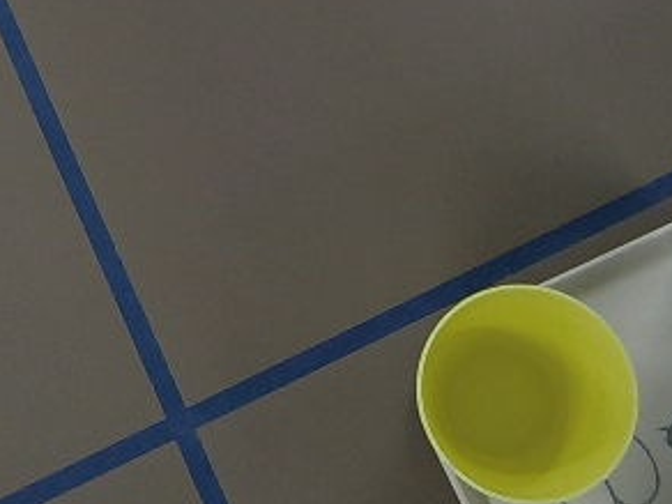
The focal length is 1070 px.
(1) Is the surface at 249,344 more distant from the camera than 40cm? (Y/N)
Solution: Y
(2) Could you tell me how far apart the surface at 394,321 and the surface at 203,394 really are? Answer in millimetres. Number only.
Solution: 91
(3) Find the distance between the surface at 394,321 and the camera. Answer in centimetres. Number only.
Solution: 48.7
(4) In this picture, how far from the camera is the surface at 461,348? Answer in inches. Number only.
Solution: 18.6
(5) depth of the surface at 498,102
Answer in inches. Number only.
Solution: 19.8
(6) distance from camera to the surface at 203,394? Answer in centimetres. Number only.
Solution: 48.3
